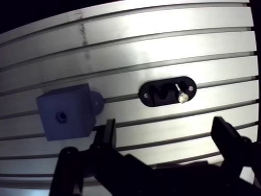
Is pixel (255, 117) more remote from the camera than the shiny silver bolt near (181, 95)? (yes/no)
Yes.
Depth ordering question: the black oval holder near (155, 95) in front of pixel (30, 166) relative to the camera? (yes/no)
Yes.
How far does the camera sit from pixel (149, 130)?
Around 0.374 meters.
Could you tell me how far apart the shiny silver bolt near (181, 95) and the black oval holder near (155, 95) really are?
Around 0.051 meters.
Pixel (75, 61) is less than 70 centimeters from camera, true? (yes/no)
Yes.
